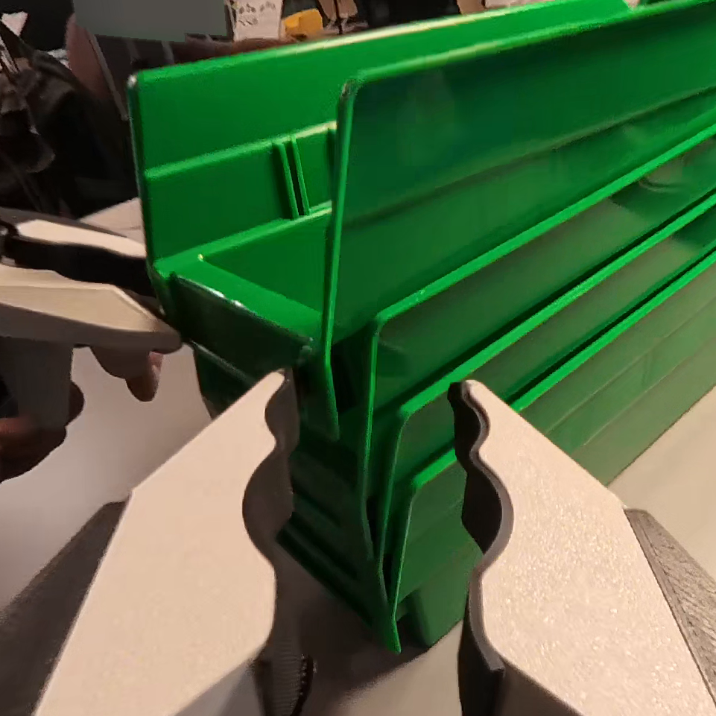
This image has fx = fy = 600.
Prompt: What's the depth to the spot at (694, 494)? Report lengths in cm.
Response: 26.6 centimeters

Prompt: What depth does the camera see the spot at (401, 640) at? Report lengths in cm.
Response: 22.9 centimeters

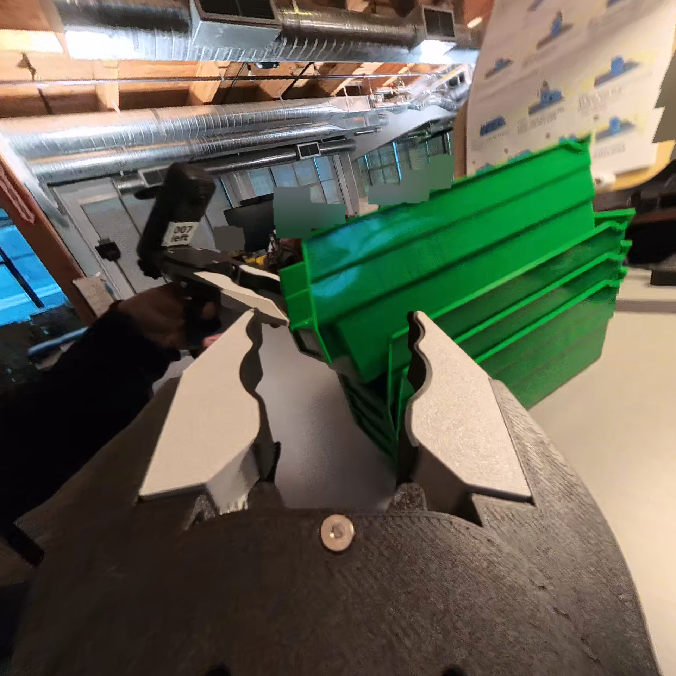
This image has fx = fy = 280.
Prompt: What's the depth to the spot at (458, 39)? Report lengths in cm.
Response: 379.1 centimeters

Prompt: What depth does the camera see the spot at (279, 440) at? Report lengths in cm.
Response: 36.6 centimeters

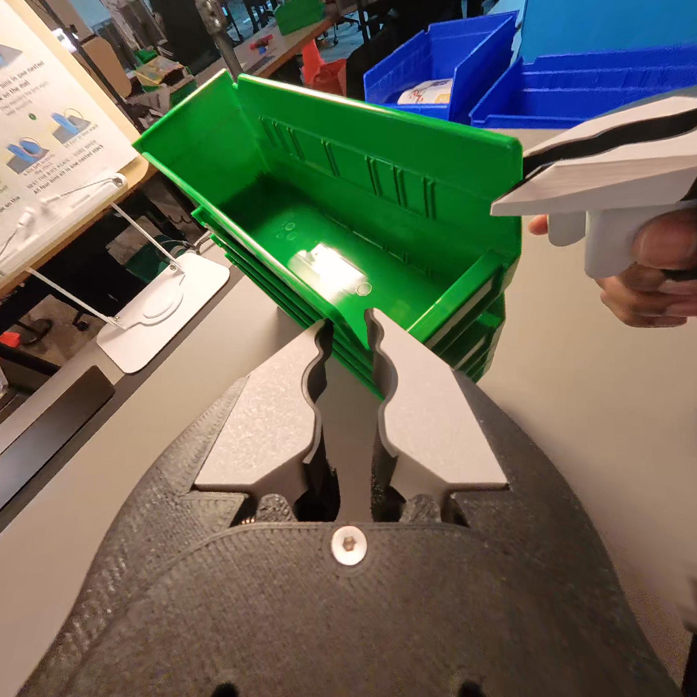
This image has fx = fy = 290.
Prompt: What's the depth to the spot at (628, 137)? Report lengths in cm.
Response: 13.5 centimeters

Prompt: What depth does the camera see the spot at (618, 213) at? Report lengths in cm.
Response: 12.4 centimeters

